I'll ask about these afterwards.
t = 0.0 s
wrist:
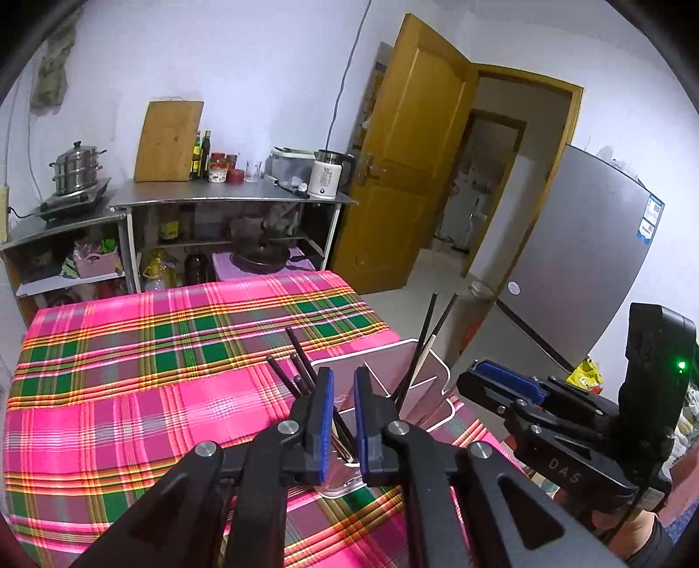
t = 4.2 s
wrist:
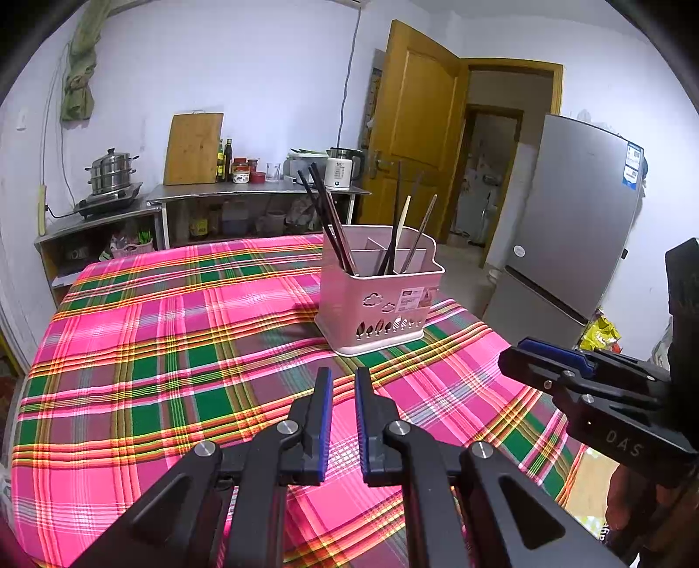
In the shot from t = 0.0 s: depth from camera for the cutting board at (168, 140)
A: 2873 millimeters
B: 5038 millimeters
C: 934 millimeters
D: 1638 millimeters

C

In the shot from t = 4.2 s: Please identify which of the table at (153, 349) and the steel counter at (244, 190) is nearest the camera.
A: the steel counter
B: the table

B

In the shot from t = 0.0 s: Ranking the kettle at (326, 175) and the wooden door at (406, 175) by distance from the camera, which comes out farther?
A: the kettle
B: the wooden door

B

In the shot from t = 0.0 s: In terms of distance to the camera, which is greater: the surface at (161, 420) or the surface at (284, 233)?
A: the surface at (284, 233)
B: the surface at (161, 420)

A

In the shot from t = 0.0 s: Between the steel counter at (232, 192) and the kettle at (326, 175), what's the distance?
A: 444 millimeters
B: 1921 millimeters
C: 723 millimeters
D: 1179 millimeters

A

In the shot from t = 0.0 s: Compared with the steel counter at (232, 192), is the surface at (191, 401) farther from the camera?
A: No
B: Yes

A

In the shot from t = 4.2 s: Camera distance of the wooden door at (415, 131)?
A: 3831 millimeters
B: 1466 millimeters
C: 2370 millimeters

B

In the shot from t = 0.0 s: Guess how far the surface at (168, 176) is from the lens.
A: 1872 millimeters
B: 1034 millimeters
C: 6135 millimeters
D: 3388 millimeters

B

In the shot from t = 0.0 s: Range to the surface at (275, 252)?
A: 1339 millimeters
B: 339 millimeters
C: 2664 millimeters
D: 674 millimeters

A

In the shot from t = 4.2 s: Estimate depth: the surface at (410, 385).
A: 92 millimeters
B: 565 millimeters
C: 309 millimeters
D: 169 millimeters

C

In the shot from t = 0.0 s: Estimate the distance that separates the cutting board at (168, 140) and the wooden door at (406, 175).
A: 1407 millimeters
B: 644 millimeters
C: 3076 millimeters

A

